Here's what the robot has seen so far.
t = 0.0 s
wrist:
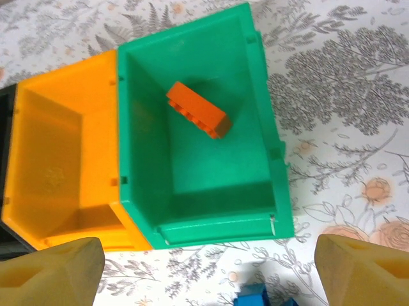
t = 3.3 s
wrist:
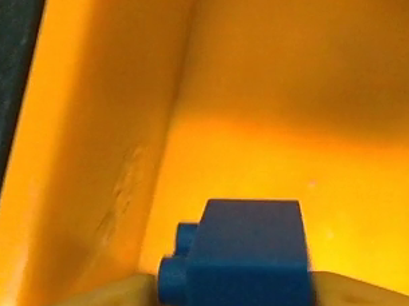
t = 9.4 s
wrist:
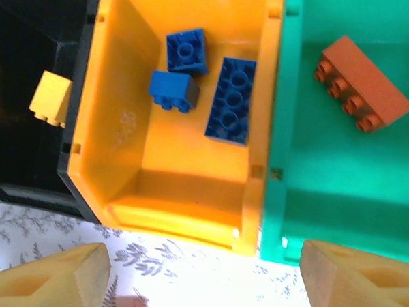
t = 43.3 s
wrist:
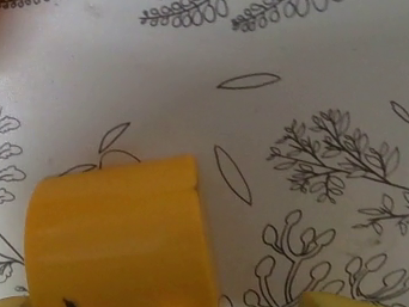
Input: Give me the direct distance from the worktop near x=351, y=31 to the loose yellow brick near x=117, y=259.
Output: 5.5 centimetres
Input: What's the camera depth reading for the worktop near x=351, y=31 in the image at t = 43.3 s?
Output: 8.1 centimetres
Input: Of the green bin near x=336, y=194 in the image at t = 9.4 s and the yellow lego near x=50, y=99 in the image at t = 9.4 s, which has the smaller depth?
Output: The green bin
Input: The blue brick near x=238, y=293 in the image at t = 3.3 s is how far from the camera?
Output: 7.8 centimetres
